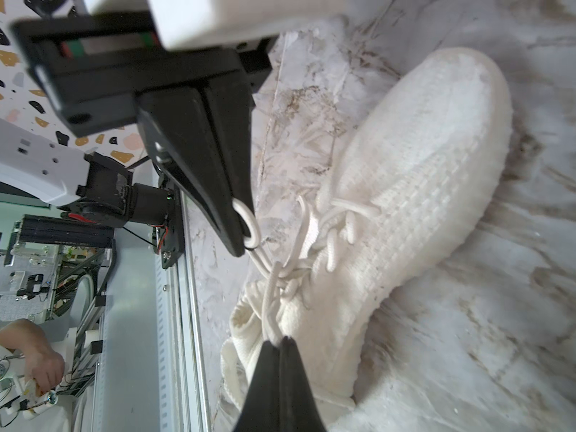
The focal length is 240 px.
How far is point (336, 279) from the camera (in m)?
0.134
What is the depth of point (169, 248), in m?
0.406
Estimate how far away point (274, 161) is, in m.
0.263
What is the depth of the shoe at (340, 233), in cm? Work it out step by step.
Physical size ≈ 22.6 cm
Opposite edges: (231, 398), (465, 48)
Apparent size = √((465 − 231)² + (398 − 48)²) = 421 px
Distance from the camera = focal length × physical size ÷ apparent size = 240 × 22.6 ÷ 421 = 12.9 cm
